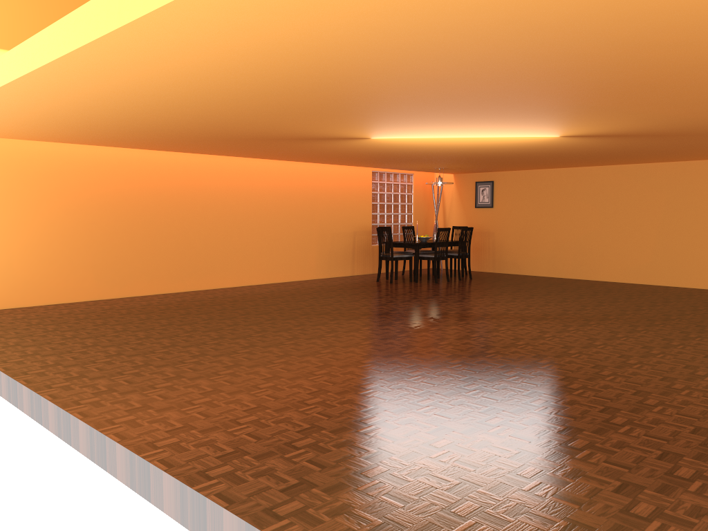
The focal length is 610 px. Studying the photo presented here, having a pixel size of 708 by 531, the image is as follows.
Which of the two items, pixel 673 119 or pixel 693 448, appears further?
pixel 673 119

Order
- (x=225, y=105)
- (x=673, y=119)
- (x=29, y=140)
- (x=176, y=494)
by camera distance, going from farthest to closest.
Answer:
(x=29, y=140) > (x=673, y=119) > (x=225, y=105) > (x=176, y=494)

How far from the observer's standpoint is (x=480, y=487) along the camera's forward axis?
7.27 feet

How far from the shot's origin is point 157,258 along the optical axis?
7.55m

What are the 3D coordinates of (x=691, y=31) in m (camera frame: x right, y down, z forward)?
(1.35, -0.93, 2.45)

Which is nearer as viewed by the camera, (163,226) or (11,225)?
(11,225)

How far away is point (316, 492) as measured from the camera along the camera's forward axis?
7.13ft

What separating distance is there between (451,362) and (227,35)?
8.30 feet

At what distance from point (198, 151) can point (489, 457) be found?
5625 millimetres

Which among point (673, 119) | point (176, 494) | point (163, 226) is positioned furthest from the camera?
point (163, 226)

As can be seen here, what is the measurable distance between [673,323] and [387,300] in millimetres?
2933

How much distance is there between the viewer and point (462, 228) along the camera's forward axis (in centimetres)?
918

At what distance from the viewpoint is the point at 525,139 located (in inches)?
233

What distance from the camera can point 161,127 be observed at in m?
5.17

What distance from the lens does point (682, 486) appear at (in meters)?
2.23

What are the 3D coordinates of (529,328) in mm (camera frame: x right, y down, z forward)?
(1521, 549, 5322)

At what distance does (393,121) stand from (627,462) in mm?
3137

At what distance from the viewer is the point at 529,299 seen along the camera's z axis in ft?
23.5

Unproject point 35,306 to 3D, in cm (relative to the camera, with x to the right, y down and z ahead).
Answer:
(-341, 44, 656)

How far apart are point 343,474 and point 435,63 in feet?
6.36

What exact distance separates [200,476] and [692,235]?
7975mm

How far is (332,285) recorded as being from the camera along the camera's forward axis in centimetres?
861
